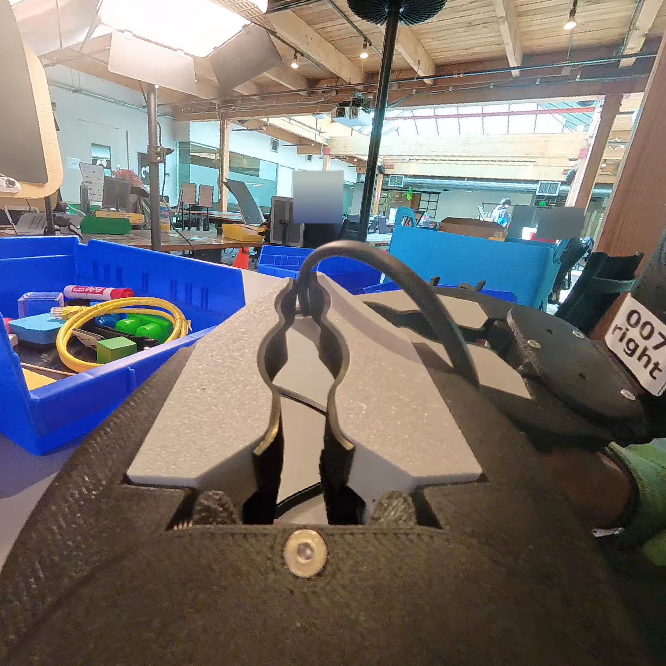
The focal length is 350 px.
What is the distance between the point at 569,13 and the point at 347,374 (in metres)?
5.93

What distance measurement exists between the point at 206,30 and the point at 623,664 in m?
0.87

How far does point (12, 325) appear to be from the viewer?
0.33m

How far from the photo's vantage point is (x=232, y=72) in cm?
69.5

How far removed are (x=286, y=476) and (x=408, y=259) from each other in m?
0.82

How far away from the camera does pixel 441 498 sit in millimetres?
64

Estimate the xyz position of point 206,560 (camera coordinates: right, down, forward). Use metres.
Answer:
(-0.018, 0.032, 0.050)

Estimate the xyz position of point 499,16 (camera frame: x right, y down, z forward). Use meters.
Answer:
(1.740, -3.351, 3.723)

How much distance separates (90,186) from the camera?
11.001 feet

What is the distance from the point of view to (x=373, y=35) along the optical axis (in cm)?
465.5

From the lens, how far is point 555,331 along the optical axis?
0.20 metres

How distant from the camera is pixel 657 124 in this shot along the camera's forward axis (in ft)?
4.29

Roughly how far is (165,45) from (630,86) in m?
6.10

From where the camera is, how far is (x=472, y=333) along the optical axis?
182mm

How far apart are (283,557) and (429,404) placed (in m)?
0.04

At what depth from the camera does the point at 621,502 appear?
0.20 meters

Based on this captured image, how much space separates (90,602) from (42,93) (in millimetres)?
731

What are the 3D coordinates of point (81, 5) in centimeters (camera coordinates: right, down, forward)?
(-255.0, -331.9, 319.8)
